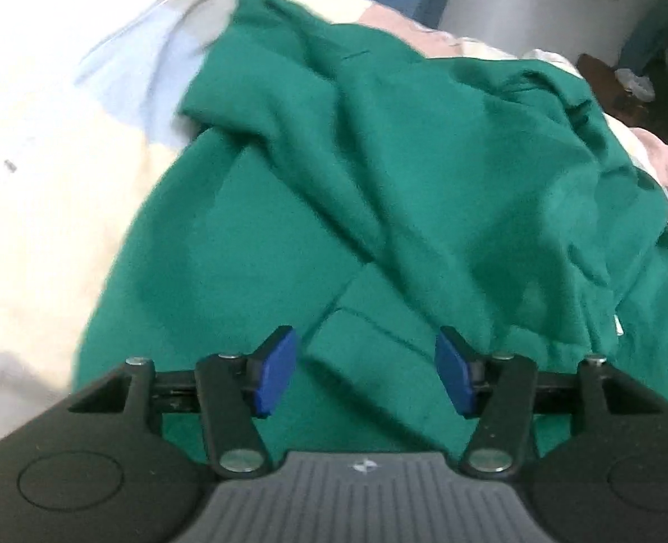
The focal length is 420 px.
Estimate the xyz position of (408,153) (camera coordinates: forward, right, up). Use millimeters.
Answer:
(281, 51, 81)

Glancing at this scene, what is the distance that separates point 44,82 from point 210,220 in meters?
0.268

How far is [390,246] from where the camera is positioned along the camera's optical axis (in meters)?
0.255

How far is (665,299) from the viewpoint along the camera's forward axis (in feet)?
0.973

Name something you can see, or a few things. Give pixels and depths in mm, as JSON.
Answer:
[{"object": "quilt", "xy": [20, 122], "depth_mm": 287}, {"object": "garment", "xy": [396, 178], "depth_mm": 267}]

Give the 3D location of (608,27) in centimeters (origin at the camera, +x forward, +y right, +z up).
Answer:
(161.6, 144.2, 127.9)

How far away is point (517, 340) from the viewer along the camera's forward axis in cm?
20.2

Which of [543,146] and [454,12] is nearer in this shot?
[543,146]

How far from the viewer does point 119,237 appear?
9.95 inches

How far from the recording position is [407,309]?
23.3 centimetres

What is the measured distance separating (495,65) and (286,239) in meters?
0.258

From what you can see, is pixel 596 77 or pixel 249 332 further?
pixel 596 77

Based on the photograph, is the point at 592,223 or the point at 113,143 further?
the point at 113,143

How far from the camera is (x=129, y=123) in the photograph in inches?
12.37

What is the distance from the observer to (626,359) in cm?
26.4

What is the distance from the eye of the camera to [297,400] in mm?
201

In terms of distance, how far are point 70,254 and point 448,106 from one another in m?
0.296

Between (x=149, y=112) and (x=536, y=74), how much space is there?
345 millimetres
